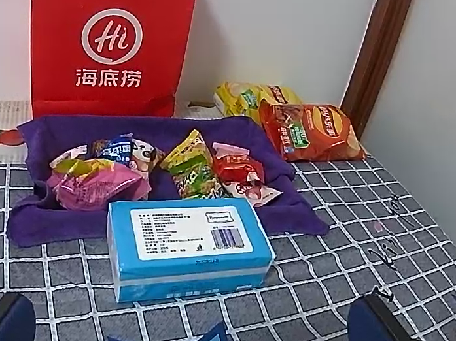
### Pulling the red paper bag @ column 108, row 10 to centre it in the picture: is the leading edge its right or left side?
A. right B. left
A.

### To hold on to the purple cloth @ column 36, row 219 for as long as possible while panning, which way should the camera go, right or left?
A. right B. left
B.

